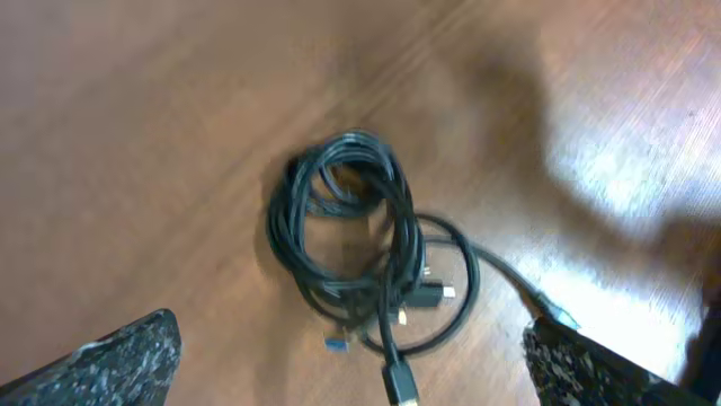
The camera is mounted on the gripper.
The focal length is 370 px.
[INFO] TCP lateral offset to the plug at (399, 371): right 0.019 m
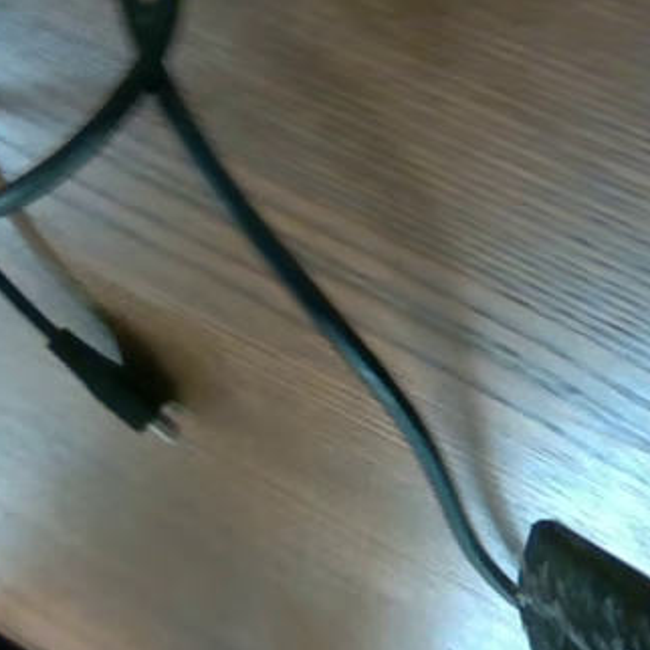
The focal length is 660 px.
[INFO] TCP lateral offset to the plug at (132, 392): left 0.043 m
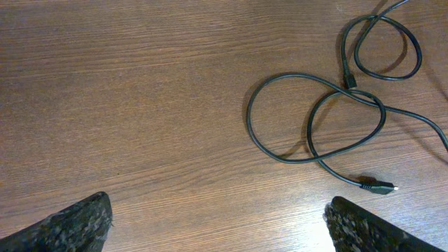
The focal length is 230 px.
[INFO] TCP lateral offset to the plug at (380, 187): right 0.221 m
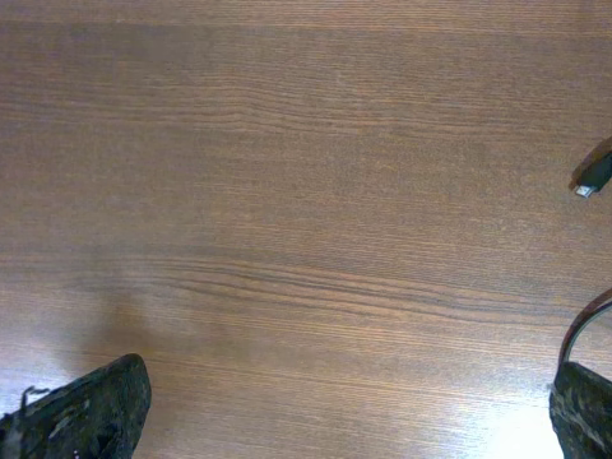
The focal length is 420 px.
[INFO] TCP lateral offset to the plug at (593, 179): right 0.219 m
